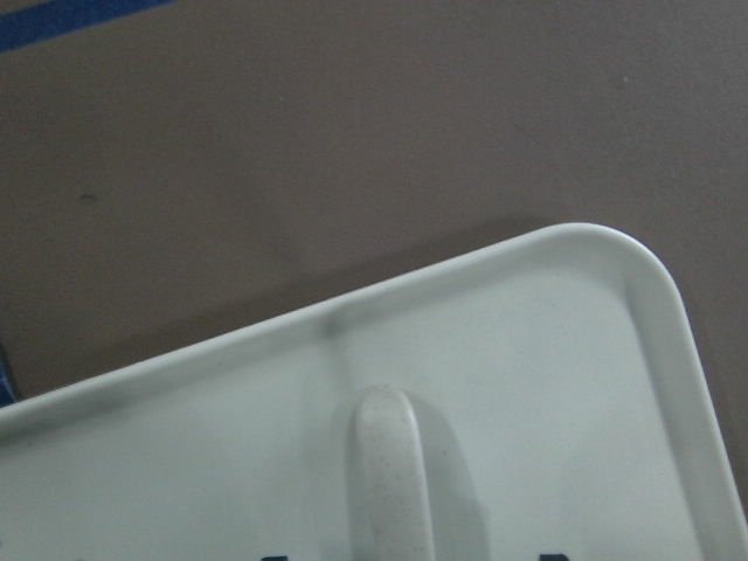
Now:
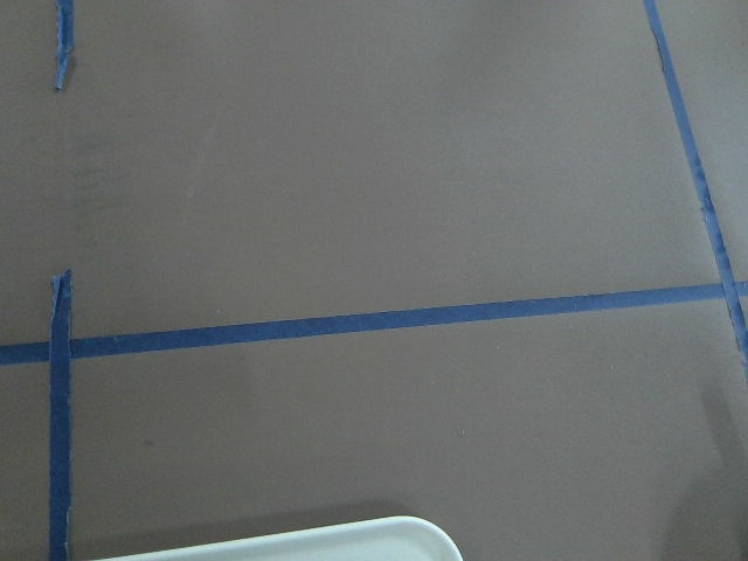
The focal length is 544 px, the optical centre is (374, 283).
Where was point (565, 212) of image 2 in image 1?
out of view
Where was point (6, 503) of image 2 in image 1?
out of view
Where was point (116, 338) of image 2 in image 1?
out of view
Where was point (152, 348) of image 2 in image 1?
[43, 37]
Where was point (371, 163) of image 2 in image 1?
out of view
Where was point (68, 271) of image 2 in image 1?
out of view
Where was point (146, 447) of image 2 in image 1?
[87, 205]
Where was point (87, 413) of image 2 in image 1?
out of view
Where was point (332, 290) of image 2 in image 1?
out of view
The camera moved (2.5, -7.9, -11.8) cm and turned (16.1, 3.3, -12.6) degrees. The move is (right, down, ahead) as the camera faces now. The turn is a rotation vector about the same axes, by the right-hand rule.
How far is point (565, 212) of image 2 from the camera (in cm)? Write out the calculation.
Same point in image 1: out of view, so can't triangulate
Depth by eye ≈ 34.8 cm
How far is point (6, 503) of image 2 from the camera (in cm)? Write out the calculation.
Same point in image 1: out of view, so can't triangulate
Depth by eye ≈ 25.5 cm
